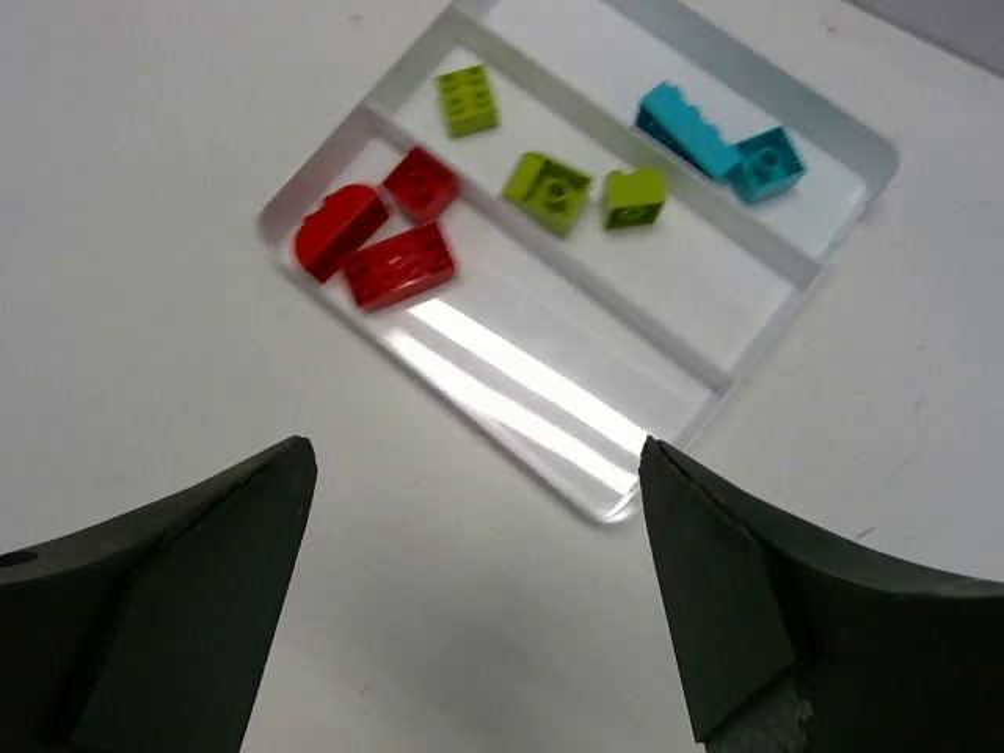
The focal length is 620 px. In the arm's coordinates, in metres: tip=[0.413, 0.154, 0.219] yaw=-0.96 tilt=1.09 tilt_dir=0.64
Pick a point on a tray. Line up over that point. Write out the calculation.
Tray: at (576, 345)
Where the gripper would land: (508, 486)
Gap right in the image ≈ 0.040 m
Gap up in the image ≈ 0.081 m
Image right, in the arm's axes = (cos(yaw), sin(yaw)) = (cos(-0.96), sin(-0.96)) = (0.574, -0.819)
Image up, in the arm's axes = (-sin(yaw), cos(yaw)) = (0.819, 0.574)
Move = gap right × image right + gap up × image up = 0.040 × (0.574, -0.819) + 0.081 × (0.819, 0.574) = (0.089, 0.014) m
Goal = tip + move = (0.413, 0.154) + (0.089, 0.014) = (0.502, 0.168) m
Distance to move = √(0.089² + 0.014²) = 0.090 m
Already lined up (within 0.02 m)? 0.090 ≥ 0.02, so no
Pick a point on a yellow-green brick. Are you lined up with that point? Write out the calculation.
Yellow-green brick: at (465, 98)
Where the gripper would land: (508, 486)
Gap right in the image ≈ -0.025 m
Gap up in the image ≈ 0.225 m
Image right, in the arm's axes = (cos(yaw), sin(yaw)) = (cos(-0.96), sin(-0.96)) = (0.574, -0.819)
Image up, in the arm's axes = (-sin(yaw), cos(yaw)) = (0.819, 0.574)
Move = gap right × image right + gap up × image up = -0.025 × (0.574, -0.819) + 0.225 × (0.819, 0.574) = (0.170, 0.150) m
Goal = tip + move = (0.413, 0.154) + (0.170, 0.150) = (0.583, 0.304) m
Distance to move = √(0.170² + 0.150²) = 0.227 m
Lined up (within 0.02 m)? 0.227 ≥ 0.02, so no
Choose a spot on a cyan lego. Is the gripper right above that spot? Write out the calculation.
Cyan lego: at (667, 116)
Where the gripper would land: (508, 486)
Gap right in the image ≈ 0.089 m
Gap up in the image ≈ 0.202 m
Image right, in the arm's axes = (cos(yaw), sin(yaw)) = (cos(-0.96), sin(-0.96)) = (0.574, -0.819)
Image up, in the arm's axes = (-sin(yaw), cos(yaw)) = (0.819, 0.574)
Move = gap right × image right + gap up × image up = 0.089 × (0.574, -0.819) + 0.202 × (0.819, 0.574) = (0.217, 0.043) m
Goal = tip + move = (0.413, 0.154) + (0.217, 0.043) = (0.630, 0.197) m
Distance to move = √(0.217² + 0.043²) = 0.221 m
Lined up (within 0.02 m)? 0.221 ≥ 0.02, so no
